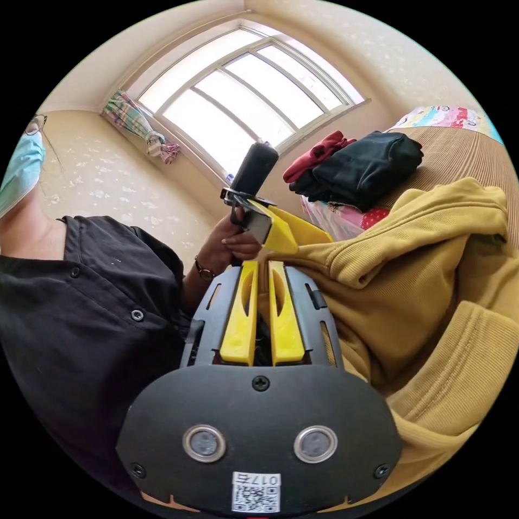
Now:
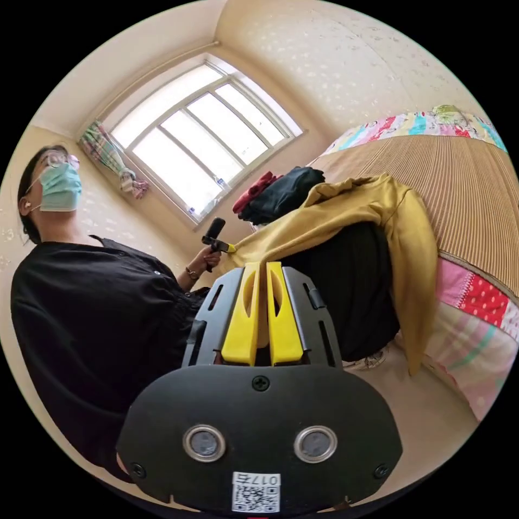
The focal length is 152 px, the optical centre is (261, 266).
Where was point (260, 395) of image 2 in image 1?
on the gripper
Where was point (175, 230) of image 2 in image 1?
[210, 199]
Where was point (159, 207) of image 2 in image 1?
[192, 172]
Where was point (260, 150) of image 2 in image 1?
[314, 114]
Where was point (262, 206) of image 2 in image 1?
[334, 175]
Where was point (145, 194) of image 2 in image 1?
[176, 158]
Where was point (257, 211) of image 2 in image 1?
[323, 181]
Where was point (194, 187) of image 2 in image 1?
[234, 150]
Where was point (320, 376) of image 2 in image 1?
on the gripper
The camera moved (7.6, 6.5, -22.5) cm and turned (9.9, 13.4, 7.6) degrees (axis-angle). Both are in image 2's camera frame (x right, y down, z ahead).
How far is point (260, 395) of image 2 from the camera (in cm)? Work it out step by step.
Same point in image 1: it moves with the camera, so can't triangulate
Depth ≈ 4.0 cm
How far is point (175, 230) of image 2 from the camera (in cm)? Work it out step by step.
Same point in image 1: (210, 199)
Lens distortion: too large to triangulate
Depth ≈ 141.1 cm
